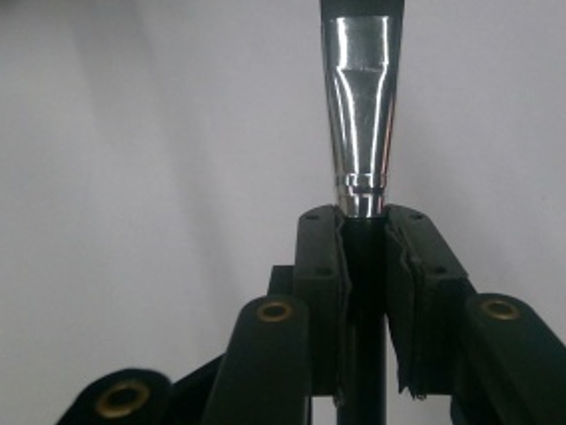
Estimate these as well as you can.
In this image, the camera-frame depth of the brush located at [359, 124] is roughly 82 mm.
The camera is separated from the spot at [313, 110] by 239 mm.
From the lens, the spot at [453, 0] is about 261 mm away.
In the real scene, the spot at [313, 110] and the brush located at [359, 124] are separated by 161 mm, point to point.
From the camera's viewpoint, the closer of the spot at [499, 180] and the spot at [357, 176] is the spot at [357, 176].
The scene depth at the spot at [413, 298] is 72 mm.
